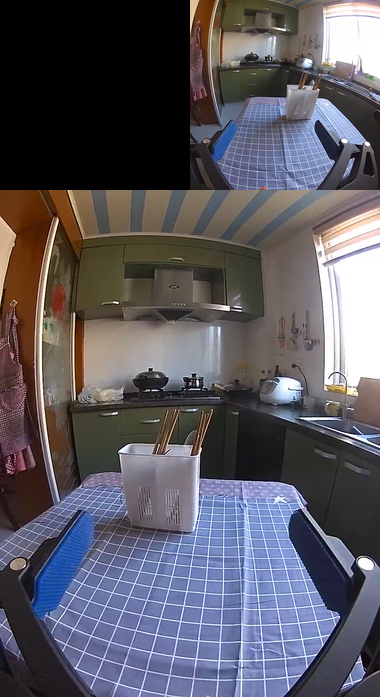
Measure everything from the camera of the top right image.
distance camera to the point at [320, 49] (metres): 1.67
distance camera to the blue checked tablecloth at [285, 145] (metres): 0.31
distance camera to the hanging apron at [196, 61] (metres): 0.69
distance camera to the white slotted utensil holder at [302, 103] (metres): 0.42
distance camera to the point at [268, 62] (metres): 2.04
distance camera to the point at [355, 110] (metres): 0.75
